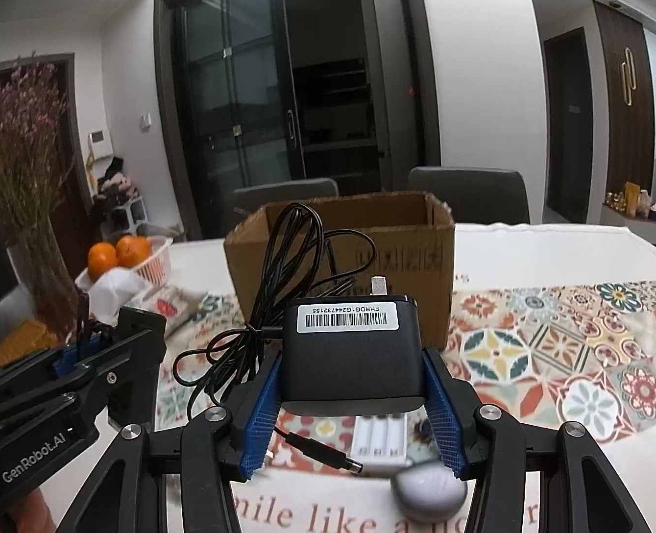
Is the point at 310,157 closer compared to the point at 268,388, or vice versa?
the point at 268,388

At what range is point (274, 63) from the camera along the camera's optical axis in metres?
1.366

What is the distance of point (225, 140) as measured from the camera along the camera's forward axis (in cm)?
162.5

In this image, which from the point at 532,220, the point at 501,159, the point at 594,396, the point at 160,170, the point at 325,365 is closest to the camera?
the point at 325,365

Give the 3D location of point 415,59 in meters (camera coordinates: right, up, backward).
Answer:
(0.418, 1.057, -1.218)

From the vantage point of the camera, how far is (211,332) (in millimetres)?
422

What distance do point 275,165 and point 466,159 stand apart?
1.033 m

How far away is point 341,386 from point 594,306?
0.457 metres

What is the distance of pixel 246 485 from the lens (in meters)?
0.205

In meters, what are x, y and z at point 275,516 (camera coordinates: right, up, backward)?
(-0.047, -0.197, -0.177)

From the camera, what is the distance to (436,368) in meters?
0.091

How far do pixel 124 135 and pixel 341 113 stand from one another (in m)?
1.490

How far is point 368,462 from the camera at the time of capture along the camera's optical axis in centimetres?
20.2

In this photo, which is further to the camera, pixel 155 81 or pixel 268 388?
pixel 155 81

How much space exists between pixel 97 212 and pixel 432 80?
6.999ft

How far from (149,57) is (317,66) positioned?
3.610 ft

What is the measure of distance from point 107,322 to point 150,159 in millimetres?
1716

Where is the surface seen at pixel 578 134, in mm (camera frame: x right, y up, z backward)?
(2469, 1369, -2026)

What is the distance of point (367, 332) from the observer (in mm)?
103

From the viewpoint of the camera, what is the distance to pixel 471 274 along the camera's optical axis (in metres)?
0.464

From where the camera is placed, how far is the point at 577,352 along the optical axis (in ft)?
0.855

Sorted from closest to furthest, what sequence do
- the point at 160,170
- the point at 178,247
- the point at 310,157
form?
the point at 178,247 → the point at 160,170 → the point at 310,157

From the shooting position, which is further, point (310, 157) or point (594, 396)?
point (310, 157)
